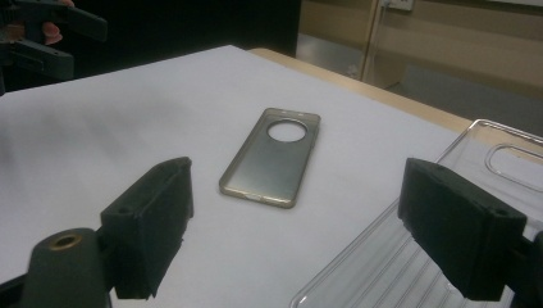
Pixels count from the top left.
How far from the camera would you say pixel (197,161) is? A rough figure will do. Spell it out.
twelve inches
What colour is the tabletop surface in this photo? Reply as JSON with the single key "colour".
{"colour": "white"}
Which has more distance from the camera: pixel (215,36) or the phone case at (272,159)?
pixel (215,36)
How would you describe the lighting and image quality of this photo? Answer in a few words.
Dim indoor light, slightly soft and grainy.
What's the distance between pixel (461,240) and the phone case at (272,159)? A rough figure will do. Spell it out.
ten inches
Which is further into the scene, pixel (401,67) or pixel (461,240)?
pixel (401,67)
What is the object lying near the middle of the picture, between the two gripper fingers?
It is a translucent phone case with a round camera cutout.
